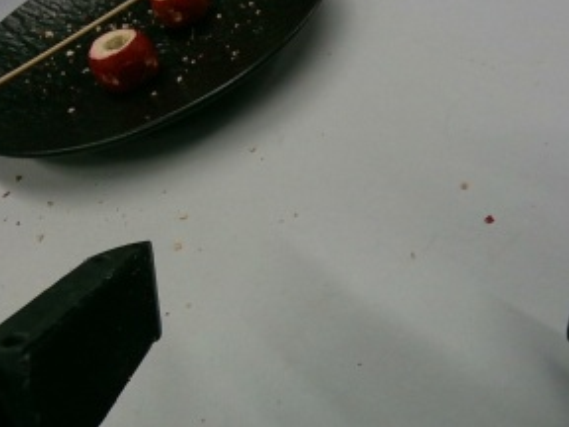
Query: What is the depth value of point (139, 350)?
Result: Approximately 8.0 cm.
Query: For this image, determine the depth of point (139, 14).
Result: Approximately 26.7 cm.
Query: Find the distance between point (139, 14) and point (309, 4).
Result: Approximately 12.6 cm.
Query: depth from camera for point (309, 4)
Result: Approximately 19.2 cm.
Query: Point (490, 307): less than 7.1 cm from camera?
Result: No.
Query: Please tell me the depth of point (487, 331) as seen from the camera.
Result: Approximately 10.9 cm.
